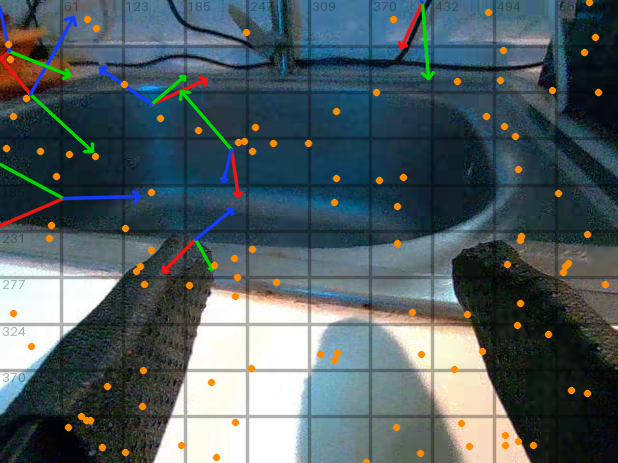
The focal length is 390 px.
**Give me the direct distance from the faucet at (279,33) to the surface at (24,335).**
44.4cm

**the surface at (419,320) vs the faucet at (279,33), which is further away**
the faucet at (279,33)

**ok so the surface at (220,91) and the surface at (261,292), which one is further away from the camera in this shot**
the surface at (220,91)

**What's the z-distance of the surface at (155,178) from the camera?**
53.4cm

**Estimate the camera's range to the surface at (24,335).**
12.5cm

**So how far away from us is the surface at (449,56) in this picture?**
48.5cm

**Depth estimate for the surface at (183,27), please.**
53.9cm

